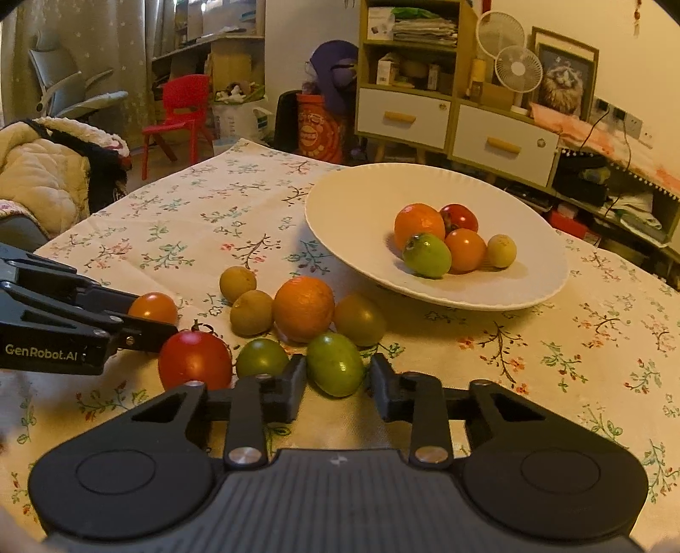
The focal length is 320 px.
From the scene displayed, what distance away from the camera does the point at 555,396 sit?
143 mm

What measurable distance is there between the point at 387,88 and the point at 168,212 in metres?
0.997

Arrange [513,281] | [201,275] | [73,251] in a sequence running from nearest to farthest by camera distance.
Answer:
1. [513,281]
2. [201,275]
3. [73,251]

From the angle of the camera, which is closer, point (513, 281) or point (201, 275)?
point (513, 281)

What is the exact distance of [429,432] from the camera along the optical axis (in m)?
0.062

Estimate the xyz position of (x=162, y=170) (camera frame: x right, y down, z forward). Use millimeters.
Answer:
(-906, -615, 1377)

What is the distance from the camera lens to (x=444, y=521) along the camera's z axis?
0.119ft

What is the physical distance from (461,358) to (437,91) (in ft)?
3.885

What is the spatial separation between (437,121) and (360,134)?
321 millimetres

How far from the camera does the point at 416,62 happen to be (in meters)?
0.970

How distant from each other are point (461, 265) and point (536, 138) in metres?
0.917

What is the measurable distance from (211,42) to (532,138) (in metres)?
1.589

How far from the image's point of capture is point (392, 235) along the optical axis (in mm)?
254

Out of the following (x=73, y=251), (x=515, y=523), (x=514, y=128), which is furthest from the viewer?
(x=514, y=128)

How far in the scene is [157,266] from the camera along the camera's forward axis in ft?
0.759

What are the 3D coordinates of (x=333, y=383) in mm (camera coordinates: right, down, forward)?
(-2, 44, 143)

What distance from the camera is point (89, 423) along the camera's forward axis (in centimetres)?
12.2

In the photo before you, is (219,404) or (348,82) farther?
(348,82)

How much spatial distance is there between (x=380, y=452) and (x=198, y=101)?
1.741 metres

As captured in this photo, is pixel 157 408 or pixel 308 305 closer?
pixel 157 408

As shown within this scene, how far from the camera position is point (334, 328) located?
0.179 m

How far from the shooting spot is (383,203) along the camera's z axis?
27.7 cm

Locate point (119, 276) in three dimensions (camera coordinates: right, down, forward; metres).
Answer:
(-0.183, -0.011, 0.220)
